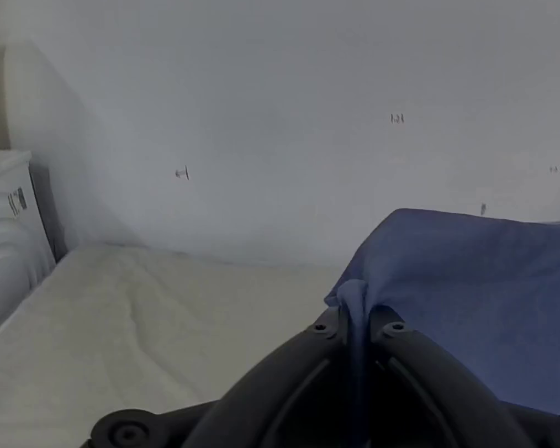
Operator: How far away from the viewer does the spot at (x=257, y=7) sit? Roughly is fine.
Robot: 72 centimeters.
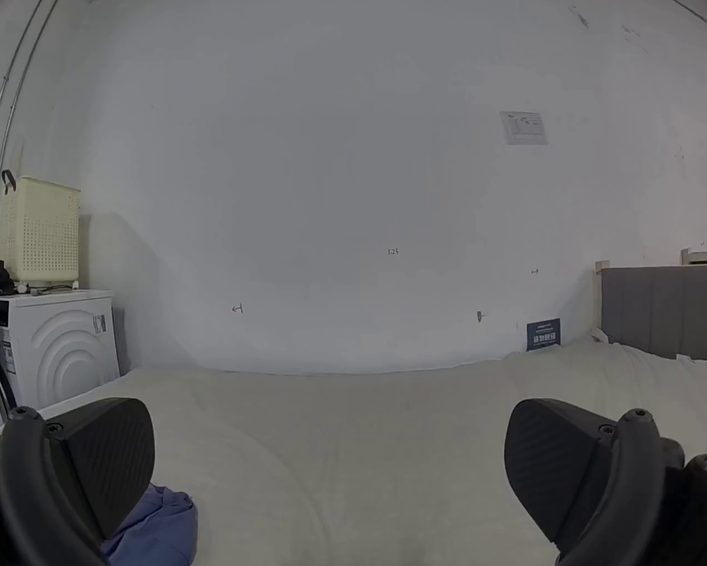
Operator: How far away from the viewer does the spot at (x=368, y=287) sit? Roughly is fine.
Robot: 123 centimeters.
